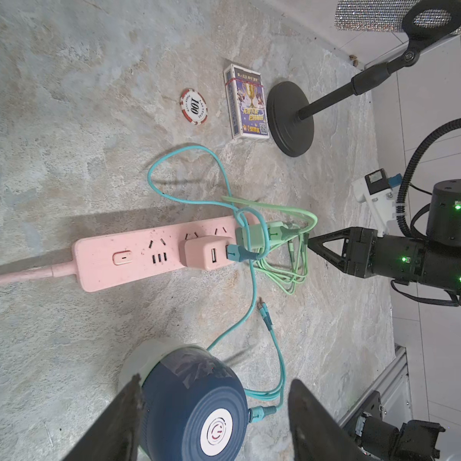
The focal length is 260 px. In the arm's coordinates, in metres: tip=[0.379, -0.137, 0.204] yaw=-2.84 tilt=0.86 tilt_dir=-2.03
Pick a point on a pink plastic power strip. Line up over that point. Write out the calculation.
Pink plastic power strip: at (116, 258)
Spot straight below the gripper: (92, 319)
Offset right in the image ≈ 0.011 m
Offset up in the image ≈ 0.051 m
Image right, in the arm's axes = (cos(yaw), sin(yaw)) = (cos(-2.84), sin(-2.84)) = (-0.955, -0.297)
Image up, in the arm's axes = (-sin(yaw), cos(yaw)) = (0.297, -0.955)
Move = offset right × image right + offset up × image up = 0.011 × (-0.955, -0.297) + 0.051 × (0.297, -0.955) = (0.005, -0.052) m
Goal = tip + move = (0.379, -0.137) + (0.005, -0.052) = (0.384, -0.189) m
Length of the move = √(0.005² + (-0.052)²) = 0.052 m
Lined up to begin with (within 0.02 m)? 0.052 ≥ 0.02, so no
